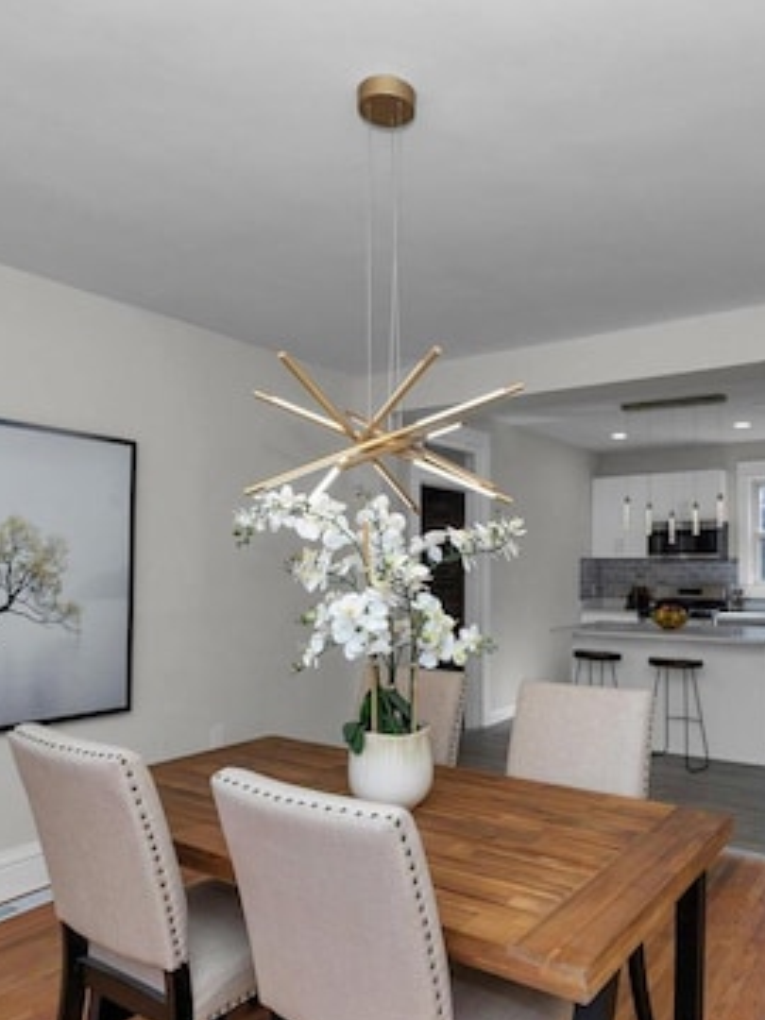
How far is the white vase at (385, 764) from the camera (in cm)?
187.3
